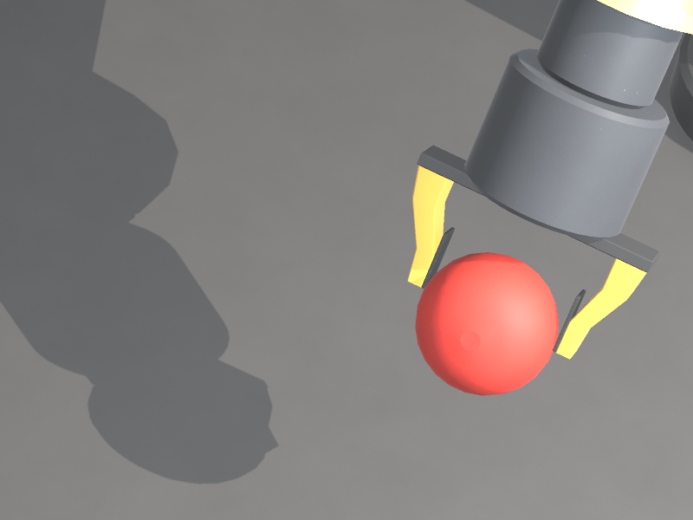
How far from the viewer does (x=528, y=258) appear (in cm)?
139.9

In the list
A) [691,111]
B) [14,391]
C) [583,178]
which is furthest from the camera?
[691,111]

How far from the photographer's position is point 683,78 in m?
1.466

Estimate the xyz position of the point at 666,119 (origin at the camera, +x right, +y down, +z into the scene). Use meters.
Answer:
(0.143, -0.063, 1.109)

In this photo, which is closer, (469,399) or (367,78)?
(469,399)

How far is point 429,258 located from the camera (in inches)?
45.14

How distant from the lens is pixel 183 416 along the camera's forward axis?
129.7cm

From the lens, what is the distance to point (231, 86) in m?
1.463

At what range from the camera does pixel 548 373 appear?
1.345 m

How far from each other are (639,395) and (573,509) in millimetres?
89

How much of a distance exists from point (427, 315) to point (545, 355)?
57 millimetres

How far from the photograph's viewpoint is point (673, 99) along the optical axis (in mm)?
1485

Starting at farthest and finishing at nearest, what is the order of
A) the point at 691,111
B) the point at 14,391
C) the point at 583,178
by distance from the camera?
the point at 691,111 > the point at 14,391 > the point at 583,178

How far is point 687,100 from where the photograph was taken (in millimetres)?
1464

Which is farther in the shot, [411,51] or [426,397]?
[411,51]

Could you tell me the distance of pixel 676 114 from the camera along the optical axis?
148.1cm

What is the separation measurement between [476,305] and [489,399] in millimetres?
217

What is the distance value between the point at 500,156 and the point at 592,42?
6.5 centimetres

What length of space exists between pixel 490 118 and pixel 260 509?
10.51 inches

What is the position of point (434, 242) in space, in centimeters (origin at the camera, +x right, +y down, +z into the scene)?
(4.1, -0.8, 114.4)

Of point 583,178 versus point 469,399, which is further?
point 469,399

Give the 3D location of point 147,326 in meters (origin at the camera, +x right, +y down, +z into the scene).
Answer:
(-0.107, 0.036, 1.335)

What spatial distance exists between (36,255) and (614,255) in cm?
37.8
